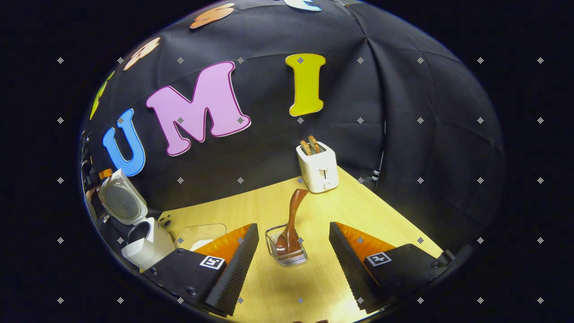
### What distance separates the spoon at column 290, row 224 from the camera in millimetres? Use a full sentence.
The camera sees the spoon at column 290, row 224 at a depth of 292 mm.

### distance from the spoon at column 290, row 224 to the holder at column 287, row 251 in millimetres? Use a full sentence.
The spoon at column 290, row 224 and the holder at column 287, row 251 sit about 70 mm from each other.

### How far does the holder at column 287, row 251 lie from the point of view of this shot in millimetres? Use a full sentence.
The z-distance from the camera to the holder at column 287, row 251 is 254 mm.

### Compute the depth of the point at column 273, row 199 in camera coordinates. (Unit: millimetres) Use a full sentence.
Relative to the camera, the point at column 273, row 199 sits at a depth of 580 mm.

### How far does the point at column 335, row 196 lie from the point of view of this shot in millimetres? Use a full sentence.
Relative to the camera, the point at column 335, row 196 sits at a depth of 498 mm.

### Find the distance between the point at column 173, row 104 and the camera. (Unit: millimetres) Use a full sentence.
In this image, the depth of the point at column 173, row 104 is roughly 331 mm.

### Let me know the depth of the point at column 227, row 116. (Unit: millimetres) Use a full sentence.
In camera coordinates, the point at column 227, row 116 has a depth of 437 mm.

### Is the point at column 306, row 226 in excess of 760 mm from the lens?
nope

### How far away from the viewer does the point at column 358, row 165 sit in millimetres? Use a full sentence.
From where the picture was taken, the point at column 358, row 165 is about 693 mm away.

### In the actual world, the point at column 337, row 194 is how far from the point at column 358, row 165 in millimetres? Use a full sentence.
The real-world distance between the point at column 337, row 194 and the point at column 358, row 165 is approximately 296 mm.

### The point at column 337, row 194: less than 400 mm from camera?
nope

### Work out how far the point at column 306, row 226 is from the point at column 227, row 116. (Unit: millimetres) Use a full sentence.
The 3D distance between the point at column 306, row 226 and the point at column 227, row 116 comes to 484 mm.

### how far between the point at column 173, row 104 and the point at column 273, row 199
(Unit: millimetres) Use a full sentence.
The estimated distance from the point at column 273, row 199 to the point at column 173, row 104 is 576 mm.

